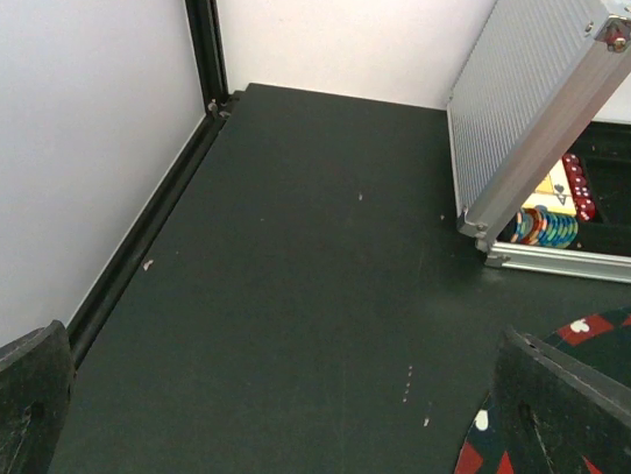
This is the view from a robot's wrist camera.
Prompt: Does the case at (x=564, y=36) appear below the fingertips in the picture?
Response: no

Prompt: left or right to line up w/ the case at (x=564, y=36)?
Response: right

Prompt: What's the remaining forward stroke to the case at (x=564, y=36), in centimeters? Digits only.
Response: 24.4

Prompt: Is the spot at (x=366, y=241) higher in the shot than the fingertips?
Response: yes

